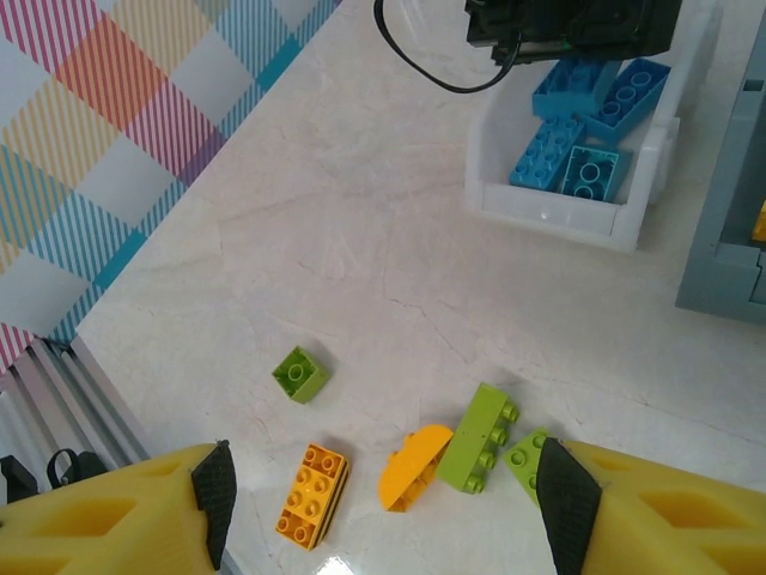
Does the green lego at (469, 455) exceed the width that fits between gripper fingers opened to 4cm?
No.
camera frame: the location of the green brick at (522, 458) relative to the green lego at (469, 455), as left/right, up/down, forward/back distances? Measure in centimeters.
right by 3.0 / down by 0.1 / back by 0.3
